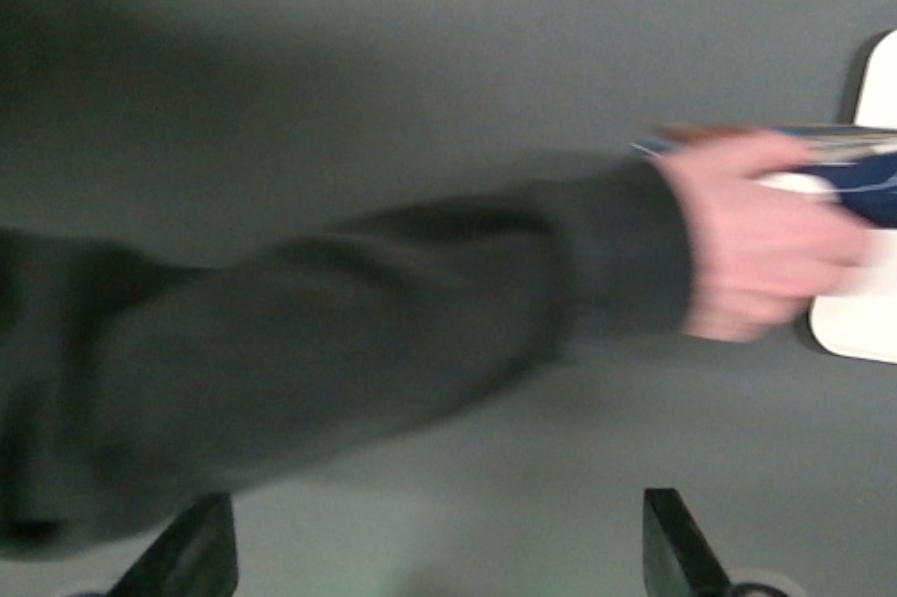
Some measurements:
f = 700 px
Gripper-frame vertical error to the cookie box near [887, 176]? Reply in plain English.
The up/down move of the end effector in its own frame that lines it up with the cookie box near [887, 176] is 6.6 centimeters up.

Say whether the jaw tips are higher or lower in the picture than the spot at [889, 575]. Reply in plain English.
The jaw tips are higher in the picture.

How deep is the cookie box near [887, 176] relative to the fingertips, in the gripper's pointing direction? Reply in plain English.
The gripper's remaining advance to be level with the cookie box near [887, 176] is 19.4 centimeters.

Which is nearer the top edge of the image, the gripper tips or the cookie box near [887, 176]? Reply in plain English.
The cookie box near [887, 176] is nearer the top of the image than the gripper tips.

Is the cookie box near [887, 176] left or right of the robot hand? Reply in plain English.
To center on the cookie box near [887, 176], the arm must translate right.

